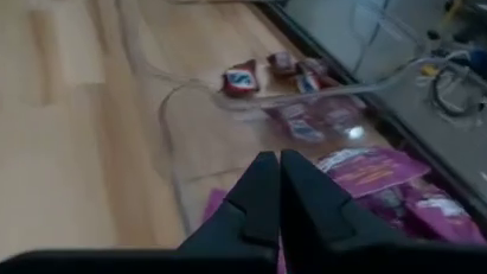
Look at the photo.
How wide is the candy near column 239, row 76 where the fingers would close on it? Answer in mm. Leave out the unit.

37

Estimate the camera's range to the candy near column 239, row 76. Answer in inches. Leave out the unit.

16.1

